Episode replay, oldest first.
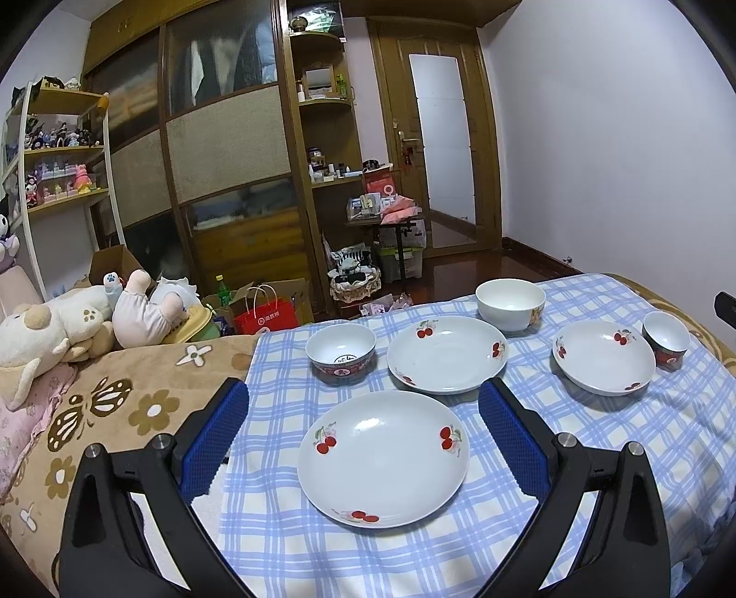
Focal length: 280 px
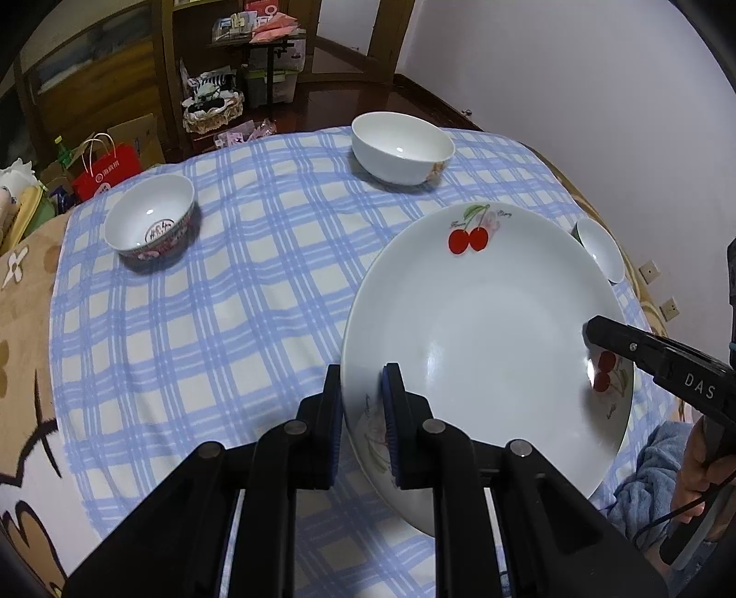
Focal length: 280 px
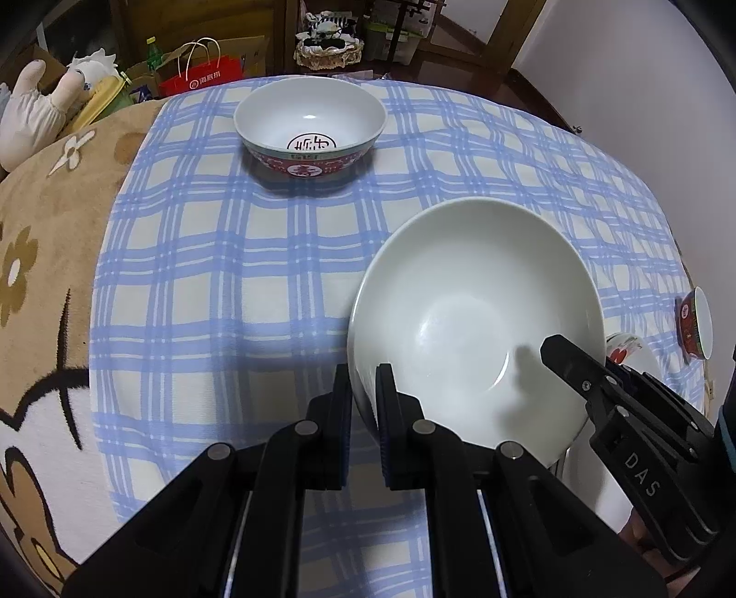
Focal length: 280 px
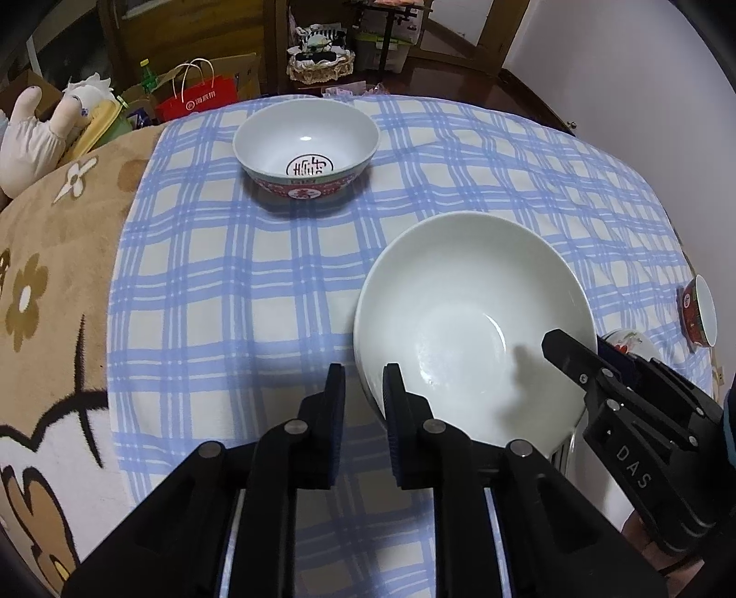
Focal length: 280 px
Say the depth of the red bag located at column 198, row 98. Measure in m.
0.524m.
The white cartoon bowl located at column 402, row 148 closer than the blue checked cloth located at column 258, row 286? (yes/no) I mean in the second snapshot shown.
No.
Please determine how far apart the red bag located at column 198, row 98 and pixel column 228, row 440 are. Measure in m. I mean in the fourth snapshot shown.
0.827m.
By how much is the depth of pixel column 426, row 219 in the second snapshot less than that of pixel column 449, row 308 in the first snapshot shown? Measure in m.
0.415m.
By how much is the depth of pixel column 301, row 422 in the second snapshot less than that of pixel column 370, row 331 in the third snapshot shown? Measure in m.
0.042m.
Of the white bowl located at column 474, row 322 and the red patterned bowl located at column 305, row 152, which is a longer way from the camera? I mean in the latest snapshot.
The red patterned bowl.
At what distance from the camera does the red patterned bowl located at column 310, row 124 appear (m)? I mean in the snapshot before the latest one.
0.216m.
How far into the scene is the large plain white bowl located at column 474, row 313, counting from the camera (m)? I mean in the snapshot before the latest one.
0.155m.
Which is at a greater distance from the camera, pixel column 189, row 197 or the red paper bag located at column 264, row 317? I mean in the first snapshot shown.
Pixel column 189, row 197.
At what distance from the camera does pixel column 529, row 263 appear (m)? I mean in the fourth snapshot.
0.151m.
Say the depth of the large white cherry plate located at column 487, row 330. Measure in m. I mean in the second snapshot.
0.153m.
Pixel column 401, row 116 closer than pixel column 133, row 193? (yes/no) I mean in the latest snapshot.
No.
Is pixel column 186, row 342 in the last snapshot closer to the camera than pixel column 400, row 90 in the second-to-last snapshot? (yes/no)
Yes.
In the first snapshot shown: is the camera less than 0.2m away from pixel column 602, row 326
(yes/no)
No.
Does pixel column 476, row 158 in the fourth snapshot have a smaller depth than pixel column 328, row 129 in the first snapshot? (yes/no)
Yes.
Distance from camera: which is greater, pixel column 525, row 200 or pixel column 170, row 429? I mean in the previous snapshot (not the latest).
Pixel column 525, row 200.
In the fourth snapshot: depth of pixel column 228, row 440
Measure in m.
0.137m.
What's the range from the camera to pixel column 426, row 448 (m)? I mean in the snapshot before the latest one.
0.068m.
